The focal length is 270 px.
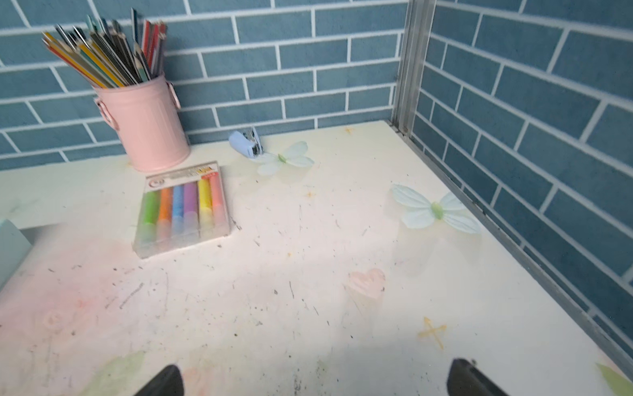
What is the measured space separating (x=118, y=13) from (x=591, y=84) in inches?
22.78

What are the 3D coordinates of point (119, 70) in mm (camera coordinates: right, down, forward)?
(-246, -147, 347)

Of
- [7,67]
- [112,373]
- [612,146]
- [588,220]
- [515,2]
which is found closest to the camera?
[112,373]

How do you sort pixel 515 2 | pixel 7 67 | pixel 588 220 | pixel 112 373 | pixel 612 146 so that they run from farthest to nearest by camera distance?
pixel 7 67
pixel 515 2
pixel 588 220
pixel 612 146
pixel 112 373

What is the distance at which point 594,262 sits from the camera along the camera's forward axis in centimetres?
26.6

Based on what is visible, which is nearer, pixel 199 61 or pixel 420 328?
pixel 420 328

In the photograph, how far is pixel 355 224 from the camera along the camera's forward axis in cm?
32.7

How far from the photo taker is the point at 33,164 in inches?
19.46

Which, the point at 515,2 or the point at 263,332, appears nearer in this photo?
the point at 263,332

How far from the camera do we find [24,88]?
43.3cm

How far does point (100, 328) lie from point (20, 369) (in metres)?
0.057

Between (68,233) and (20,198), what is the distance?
14.6 cm

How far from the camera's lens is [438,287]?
0.844 feet

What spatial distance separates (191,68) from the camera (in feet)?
1.538

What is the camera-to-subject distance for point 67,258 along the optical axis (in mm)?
296

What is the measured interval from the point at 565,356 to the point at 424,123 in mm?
413

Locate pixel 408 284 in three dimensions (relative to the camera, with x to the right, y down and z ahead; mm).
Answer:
(89, 79, 260)

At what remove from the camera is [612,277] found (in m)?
0.253

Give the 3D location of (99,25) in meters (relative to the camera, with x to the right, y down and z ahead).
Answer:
(-0.316, -0.232, 0.410)

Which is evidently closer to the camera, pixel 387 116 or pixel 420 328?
pixel 420 328

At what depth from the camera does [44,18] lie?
0.397 meters

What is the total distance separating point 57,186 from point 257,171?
1.003ft

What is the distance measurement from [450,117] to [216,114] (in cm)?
40.9
